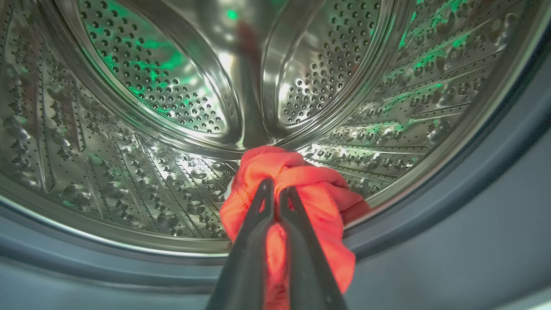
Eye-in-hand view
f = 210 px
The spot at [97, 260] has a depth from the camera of 16.0cm.
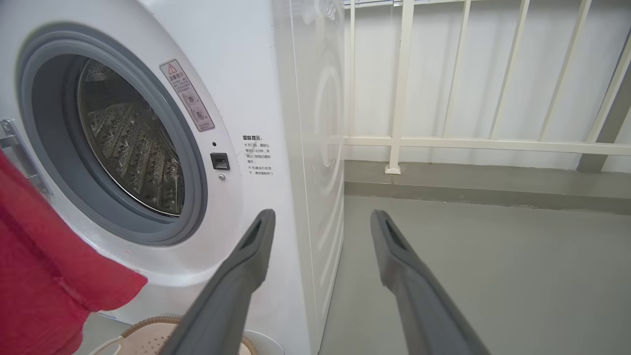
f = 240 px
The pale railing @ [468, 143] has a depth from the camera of 94.1cm.
